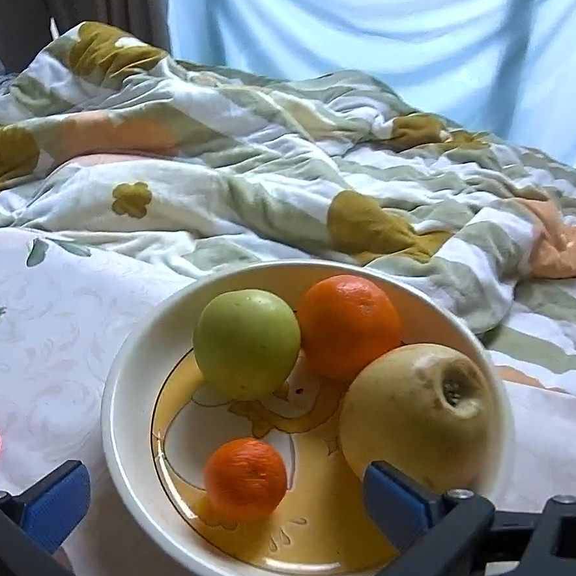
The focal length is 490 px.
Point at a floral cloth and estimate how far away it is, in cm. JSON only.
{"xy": [47, 343], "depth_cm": 29.6}
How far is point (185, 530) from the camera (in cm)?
19.3
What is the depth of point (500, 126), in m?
1.097
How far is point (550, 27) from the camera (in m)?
0.831
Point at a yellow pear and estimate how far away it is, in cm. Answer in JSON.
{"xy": [419, 408], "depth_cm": 18.0}
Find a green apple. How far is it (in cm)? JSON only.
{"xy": [246, 343], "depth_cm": 22.9}
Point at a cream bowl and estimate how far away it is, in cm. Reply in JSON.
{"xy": [139, 474], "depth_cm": 20.5}
